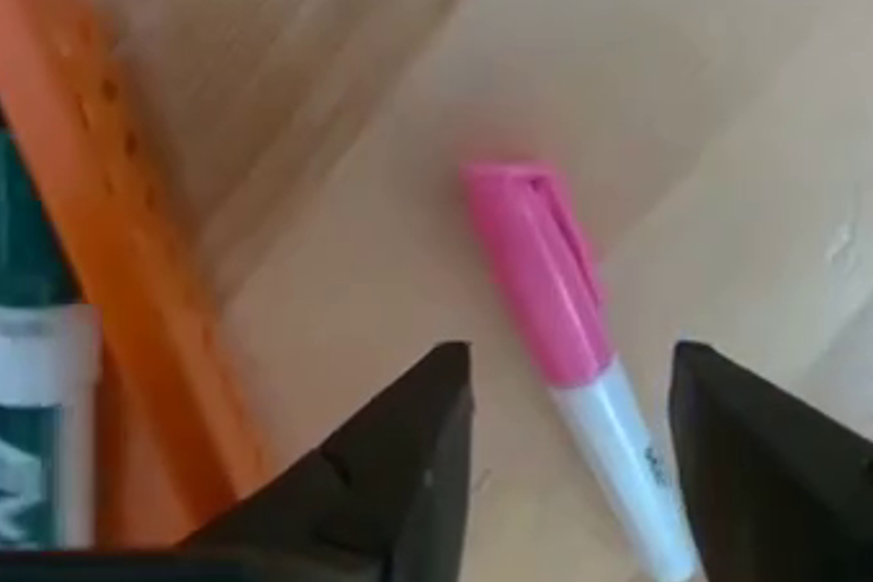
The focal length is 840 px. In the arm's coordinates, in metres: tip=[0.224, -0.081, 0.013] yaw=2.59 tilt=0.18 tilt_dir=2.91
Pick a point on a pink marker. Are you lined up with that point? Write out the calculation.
Pink marker: at (531, 235)
Spot straight below the gripper: (544, 326)
Error right in the image ~ -0.002 m
Error up in the image ~ 0.014 m
Image right, in the arm's axes = (cos(yaw), sin(yaw)) = (cos(2.59), sin(2.59)) = (-0.852, 0.524)
Image up, in the arm's axes = (-sin(yaw), cos(yaw)) = (-0.524, -0.852)
Move = error right * image right + error up * image up = -0.002 * (-0.852, 0.524) + 0.014 * (-0.524, -0.852) = (-0.006, -0.013) m
New position = tip + move = (0.224, -0.081) + (-0.006, -0.013) = (0.218, -0.094) m
Distance to move = sqrt((-0.006)**2 + (-0.013)**2) = 0.014 m
Lined up (within 0.02 m)? 0.014 < 0.02, so yes
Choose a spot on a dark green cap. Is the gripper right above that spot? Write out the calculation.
Dark green cap: at (16, 266)
Spot straight below the gripper: (544, 326)
Error right in the image ~ -0.069 m
Error up in the image ~ 0.017 m
Image right, in the arm's axes = (cos(yaw), sin(yaw)) = (cos(2.59), sin(2.59)) = (-0.852, 0.524)
Image up, in the arm's axes = (-sin(yaw), cos(yaw)) = (-0.524, -0.852)
Move = error right * image right + error up * image up = -0.069 * (-0.852, 0.524) + 0.017 * (-0.524, -0.852) = (0.050, -0.051) m
New position = tip + move = (0.224, -0.081) + (0.050, -0.051) = (0.274, -0.132) m
Distance to move = sqrt(0.050**2 + (-0.051)**2) = 0.071 m
Lined up (within 0.02 m)? 0.071 >= 0.02, so no
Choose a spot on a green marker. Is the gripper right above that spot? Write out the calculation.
Green marker: at (27, 318)
Spot straight below the gripper: (544, 326)
Error right in the image ~ -0.070 m
Error up in the image ~ 0.010 m
Image right, in the arm's axes = (cos(yaw), sin(yaw)) = (cos(2.59), sin(2.59)) = (-0.852, 0.524)
Image up, in the arm's axes = (-sin(yaw), cos(yaw)) = (-0.524, -0.852)
Move = error right * image right + error up * image up = -0.070 * (-0.852, 0.524) + 0.010 * (-0.524, -0.852) = (0.054, -0.045) m
New position = tip + move = (0.224, -0.081) + (0.054, -0.045) = (0.278, -0.126) m
Distance to move = sqrt(0.054**2 + (-0.045)**2) = 0.070 m
Lined up (within 0.02 m)? 0.070 >= 0.02, so no
